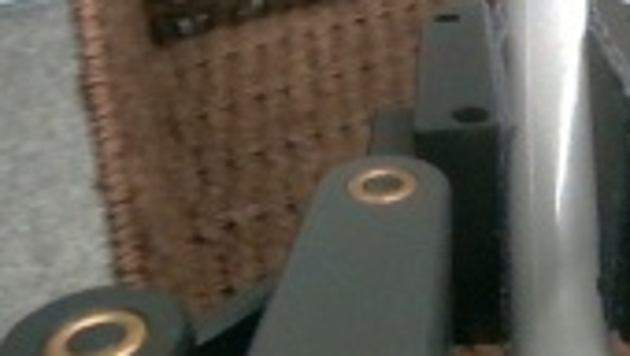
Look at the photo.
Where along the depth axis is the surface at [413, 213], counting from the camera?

Roughly 0.075 meters.

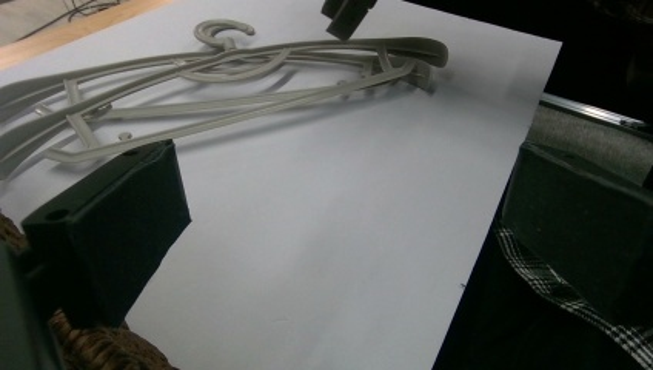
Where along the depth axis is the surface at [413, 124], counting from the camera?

Roughly 0.324 meters.

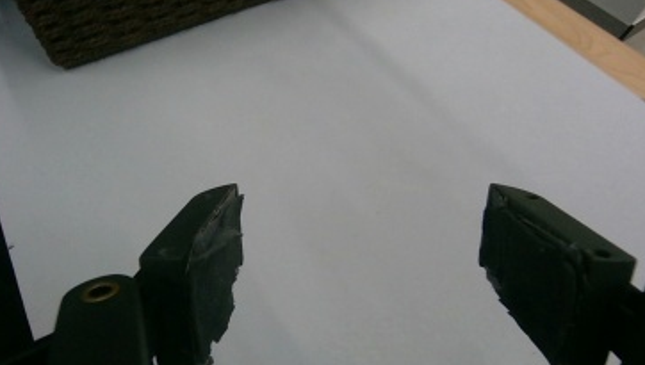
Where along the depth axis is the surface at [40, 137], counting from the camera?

Roughly 0.286 meters.

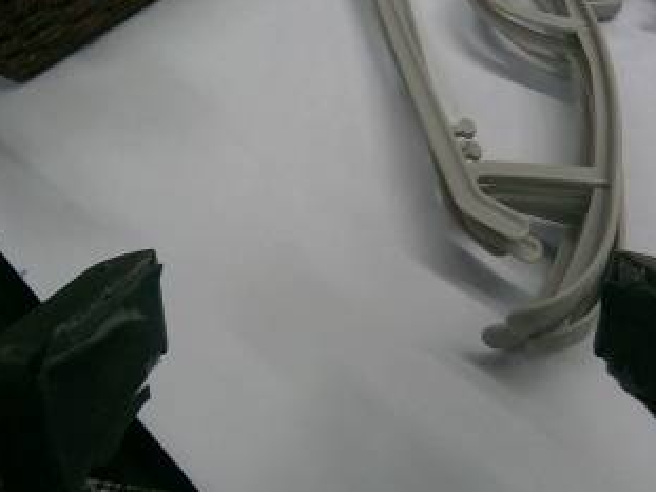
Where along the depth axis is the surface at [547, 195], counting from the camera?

Roughly 0.180 meters.

